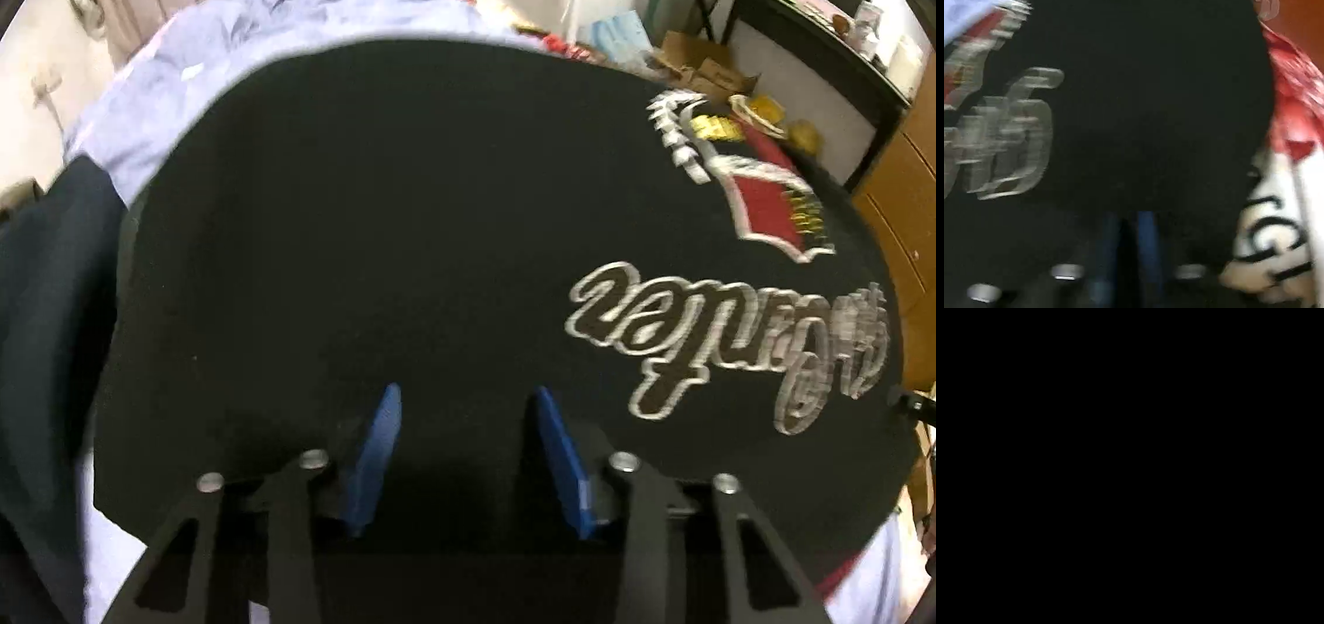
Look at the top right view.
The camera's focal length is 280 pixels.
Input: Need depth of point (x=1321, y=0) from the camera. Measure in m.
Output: Maybe 0.64 m.
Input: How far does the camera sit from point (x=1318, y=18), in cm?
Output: Approximately 63 cm.
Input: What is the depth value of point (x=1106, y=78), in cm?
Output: Looks like 17 cm.
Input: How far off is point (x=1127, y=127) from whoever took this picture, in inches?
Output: Depth: 6 in.
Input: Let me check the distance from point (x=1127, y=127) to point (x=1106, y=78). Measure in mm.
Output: approx 40 mm
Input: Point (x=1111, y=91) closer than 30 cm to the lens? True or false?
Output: true
